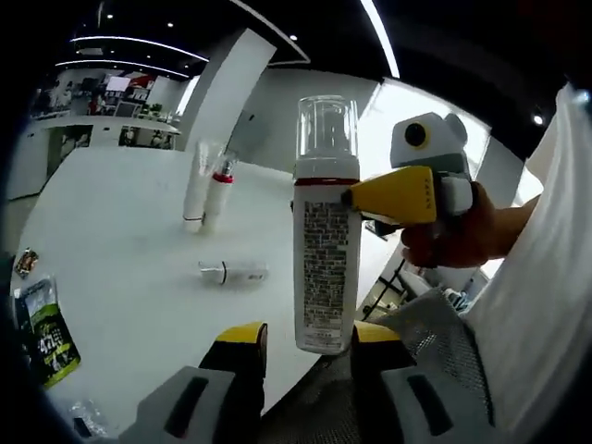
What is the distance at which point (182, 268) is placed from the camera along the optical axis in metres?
0.265

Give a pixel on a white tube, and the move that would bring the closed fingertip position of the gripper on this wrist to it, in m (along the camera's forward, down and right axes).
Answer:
(195, 185), offset (0.178, -0.136, -0.193)

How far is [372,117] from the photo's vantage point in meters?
2.287

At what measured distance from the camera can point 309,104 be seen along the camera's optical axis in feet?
0.249

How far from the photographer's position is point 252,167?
1223 millimetres

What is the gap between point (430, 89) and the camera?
1.791m

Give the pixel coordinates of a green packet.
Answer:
(47, 335)

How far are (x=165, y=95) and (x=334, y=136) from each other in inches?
257.31

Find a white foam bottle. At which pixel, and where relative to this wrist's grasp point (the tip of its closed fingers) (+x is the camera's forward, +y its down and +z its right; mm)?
[325,250], offset (-49, -44, 10)

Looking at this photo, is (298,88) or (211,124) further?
(298,88)

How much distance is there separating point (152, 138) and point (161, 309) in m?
5.092

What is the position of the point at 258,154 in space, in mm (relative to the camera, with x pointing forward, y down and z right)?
(3057, -1343, -792)

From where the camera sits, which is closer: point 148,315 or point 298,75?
point 148,315

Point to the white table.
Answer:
(129, 241)

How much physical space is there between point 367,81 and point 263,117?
1858 millimetres

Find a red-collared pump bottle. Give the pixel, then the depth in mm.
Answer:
(217,190), 347 mm

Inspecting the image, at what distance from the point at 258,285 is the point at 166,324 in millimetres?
173

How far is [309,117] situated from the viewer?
7.7cm

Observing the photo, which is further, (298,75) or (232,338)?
(298,75)

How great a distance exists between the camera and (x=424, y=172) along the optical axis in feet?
0.238

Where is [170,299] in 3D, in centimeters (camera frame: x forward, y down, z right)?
(20.6, 8.8, -18.1)

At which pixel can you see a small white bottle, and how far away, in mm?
[236,270], 289 mm

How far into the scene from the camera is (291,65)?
261.2 centimetres
